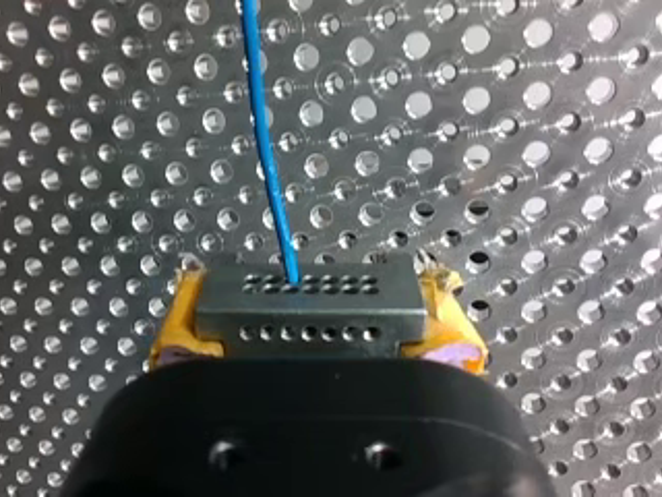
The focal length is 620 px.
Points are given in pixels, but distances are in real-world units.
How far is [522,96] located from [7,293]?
0.247m

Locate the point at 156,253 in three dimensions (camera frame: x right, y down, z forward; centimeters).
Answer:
(-7.7, 0.2, 27.0)

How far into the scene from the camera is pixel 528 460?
7.6 cm

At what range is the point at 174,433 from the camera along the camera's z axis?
74 mm

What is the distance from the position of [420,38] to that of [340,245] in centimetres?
8.3

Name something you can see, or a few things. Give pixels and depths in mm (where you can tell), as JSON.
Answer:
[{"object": "dark connector", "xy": [307, 301], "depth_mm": 119}, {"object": "counter", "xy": [27, 156], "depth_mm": 272}, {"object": "blue cable", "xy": [267, 156]}]

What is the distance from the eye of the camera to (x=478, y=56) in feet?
0.715

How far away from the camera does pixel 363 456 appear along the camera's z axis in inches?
2.85

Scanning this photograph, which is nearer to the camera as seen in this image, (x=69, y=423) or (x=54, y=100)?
(x=54, y=100)

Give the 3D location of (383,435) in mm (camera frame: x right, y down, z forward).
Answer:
(6, 23, 75)

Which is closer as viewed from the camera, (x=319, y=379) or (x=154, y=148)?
(x=319, y=379)

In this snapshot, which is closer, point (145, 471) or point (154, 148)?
point (145, 471)

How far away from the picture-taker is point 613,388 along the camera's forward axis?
0.805ft

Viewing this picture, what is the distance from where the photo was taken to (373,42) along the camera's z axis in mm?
224

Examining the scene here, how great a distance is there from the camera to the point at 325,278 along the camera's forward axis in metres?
0.125

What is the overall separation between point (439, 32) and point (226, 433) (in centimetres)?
18.1

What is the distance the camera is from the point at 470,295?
0.806 feet

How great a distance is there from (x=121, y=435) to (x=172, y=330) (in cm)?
4.7
